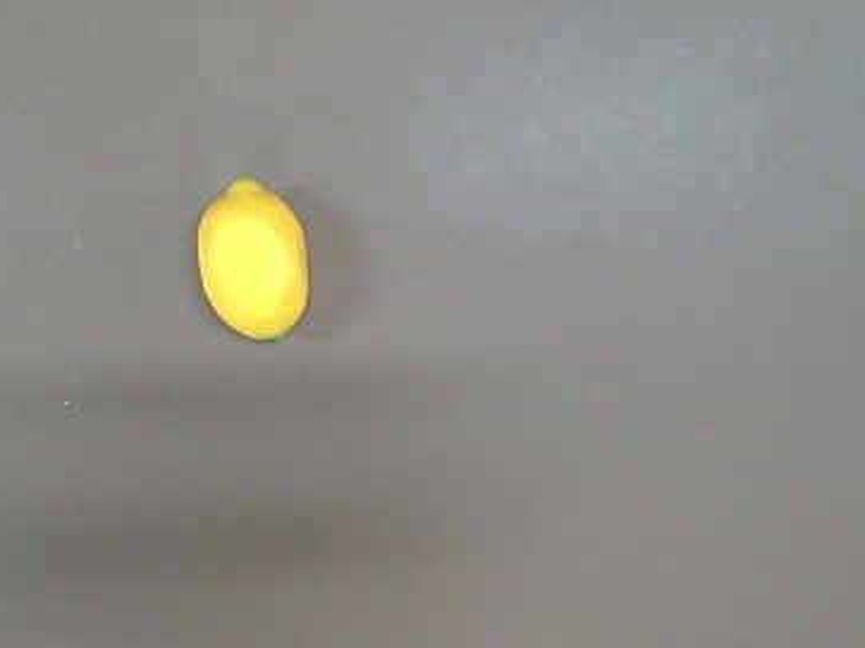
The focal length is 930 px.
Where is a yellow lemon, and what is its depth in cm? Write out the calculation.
Position in the image: (252, 252)
Opposite edges: (253, 180), (253, 338)
Size in the image = 338 - 180 = 158 px
True size: about 8.8 cm
Distance from the camera = focal length * true size / size in the image = 930 * 8.8 / 158 = 51.8 cm
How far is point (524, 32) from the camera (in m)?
0.533
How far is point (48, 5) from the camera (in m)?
0.538
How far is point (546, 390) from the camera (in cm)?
57.5
